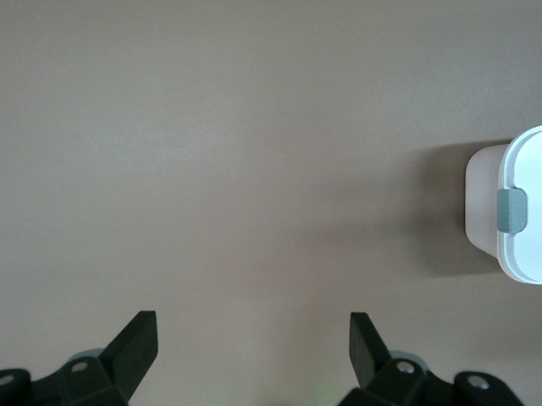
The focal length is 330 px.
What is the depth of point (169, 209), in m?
0.619
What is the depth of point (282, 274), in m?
0.642
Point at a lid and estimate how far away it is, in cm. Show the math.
Position in the image: (520, 171)
Opposite edges: (519, 135), (519, 280)
Size in pixels = 280 - 135 = 145 px
Actual size ≈ 22.0 cm
Distance from the camera = focal length · actual size / size in pixels = 330 · 22.0 / 145 = 50.1 cm
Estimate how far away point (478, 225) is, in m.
0.569
